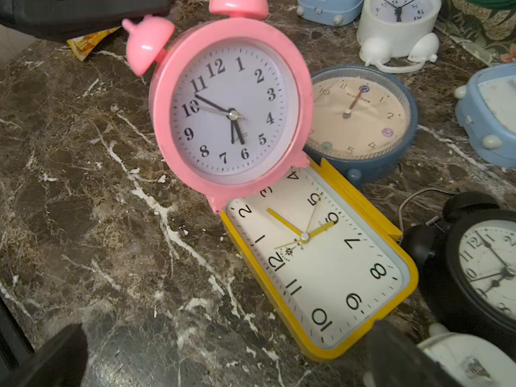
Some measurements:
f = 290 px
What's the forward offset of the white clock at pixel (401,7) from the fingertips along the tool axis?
34.8 cm.
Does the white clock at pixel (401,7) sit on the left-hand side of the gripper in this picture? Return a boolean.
False
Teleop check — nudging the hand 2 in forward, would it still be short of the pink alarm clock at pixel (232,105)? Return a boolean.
True
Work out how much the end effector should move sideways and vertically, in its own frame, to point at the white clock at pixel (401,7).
Right: 21.6 cm and up: 9.9 cm.
